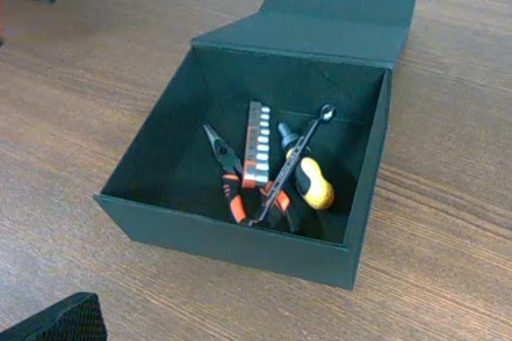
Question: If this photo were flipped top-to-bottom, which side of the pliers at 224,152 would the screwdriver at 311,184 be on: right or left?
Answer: Right

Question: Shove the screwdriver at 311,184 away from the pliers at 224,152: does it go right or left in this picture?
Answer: Right

